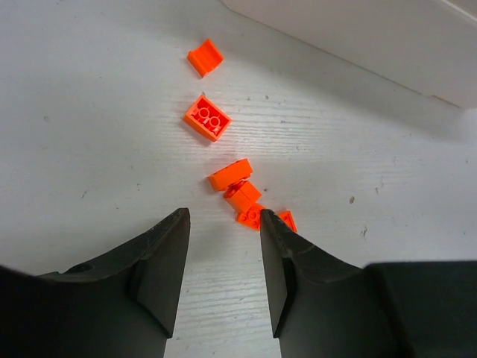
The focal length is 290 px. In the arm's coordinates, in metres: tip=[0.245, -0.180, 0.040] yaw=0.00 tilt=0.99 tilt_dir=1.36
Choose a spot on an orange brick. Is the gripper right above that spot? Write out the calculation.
Orange brick: pixel (239, 171)
Where the gripper would land: (213, 213)
Gap right in the picture ≈ 0.013 m
Gap up in the picture ≈ 0.025 m
Picture right, in the arm's axes = (cos(yaw), sin(yaw)) = (cos(0.00), sin(0.00)) = (1.000, 0.000)
Picture up, in the arm's axes = (-sin(yaw), cos(yaw)) = (0.000, 1.000)
Move = gap right × picture right + gap up × picture up = 0.013 × (1.000, 0.000) + 0.025 × (0.000, 1.000) = (0.013, 0.025) m
Target = tip + move = (0.245, -0.180) + (0.013, 0.025) = (0.258, -0.155) m
Length of the move = √(0.013² + 0.025²) = 0.028 m
Lined up (within 0.02 m)? 0.028 ≥ 0.02, so no
